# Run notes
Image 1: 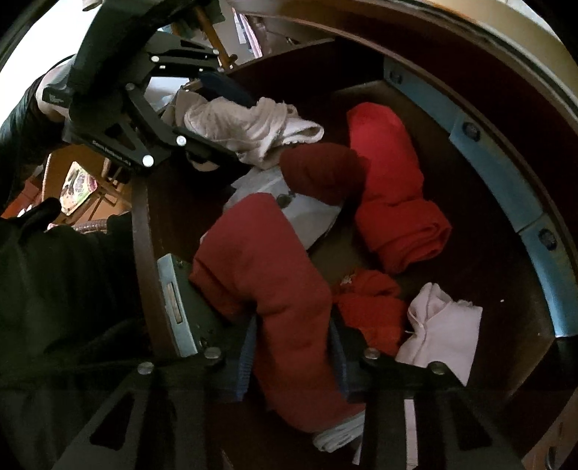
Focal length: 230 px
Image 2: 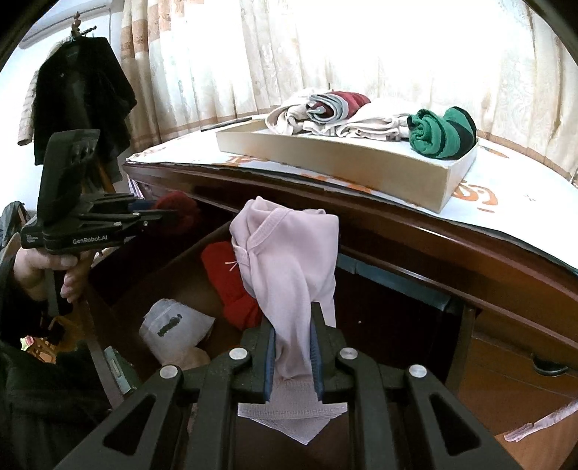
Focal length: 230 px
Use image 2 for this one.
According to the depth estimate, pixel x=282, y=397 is 3.7 inches from the camera.
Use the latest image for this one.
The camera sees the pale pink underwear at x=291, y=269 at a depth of 4.2 inches.
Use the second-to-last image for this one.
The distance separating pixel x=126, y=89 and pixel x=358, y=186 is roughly 6.4 inches.
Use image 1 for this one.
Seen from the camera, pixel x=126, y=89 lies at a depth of 3.6 inches.
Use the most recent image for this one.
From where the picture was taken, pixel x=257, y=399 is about 2.3 inches away.
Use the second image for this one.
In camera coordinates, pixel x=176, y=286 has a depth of 12.0 inches.
